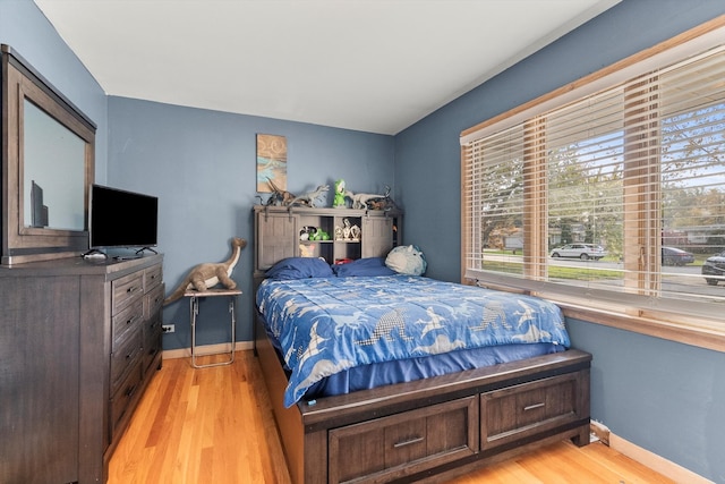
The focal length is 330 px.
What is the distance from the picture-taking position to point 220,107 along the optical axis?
135 inches

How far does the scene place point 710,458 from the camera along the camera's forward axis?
153 cm

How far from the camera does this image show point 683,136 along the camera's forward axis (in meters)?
1.63

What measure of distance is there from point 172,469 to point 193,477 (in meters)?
0.14

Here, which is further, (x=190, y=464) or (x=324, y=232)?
(x=324, y=232)

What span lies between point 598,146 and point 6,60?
3171mm

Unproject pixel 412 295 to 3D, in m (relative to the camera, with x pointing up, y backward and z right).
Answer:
(-0.37, -2.30, 0.35)

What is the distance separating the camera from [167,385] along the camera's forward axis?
2676 millimetres

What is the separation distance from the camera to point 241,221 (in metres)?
3.62

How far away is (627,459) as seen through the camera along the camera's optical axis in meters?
1.80

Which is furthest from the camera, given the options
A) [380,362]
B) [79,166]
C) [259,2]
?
[79,166]

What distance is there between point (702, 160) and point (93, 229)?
332 centimetres

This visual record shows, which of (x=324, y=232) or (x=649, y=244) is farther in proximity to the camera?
(x=324, y=232)

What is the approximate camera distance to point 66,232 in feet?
7.11

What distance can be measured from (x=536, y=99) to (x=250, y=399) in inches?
118

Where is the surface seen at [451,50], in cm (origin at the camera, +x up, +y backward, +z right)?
(138, -240, 64)

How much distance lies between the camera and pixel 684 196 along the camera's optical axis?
1.63 m

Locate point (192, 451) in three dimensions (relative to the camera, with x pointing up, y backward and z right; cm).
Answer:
(-115, -183, -94)

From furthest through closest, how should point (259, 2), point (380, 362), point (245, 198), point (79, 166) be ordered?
point (245, 198) > point (79, 166) > point (259, 2) > point (380, 362)

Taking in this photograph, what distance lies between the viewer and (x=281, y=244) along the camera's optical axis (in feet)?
11.5

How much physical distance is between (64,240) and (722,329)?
361cm

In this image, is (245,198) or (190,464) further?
(245,198)

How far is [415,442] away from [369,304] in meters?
0.72
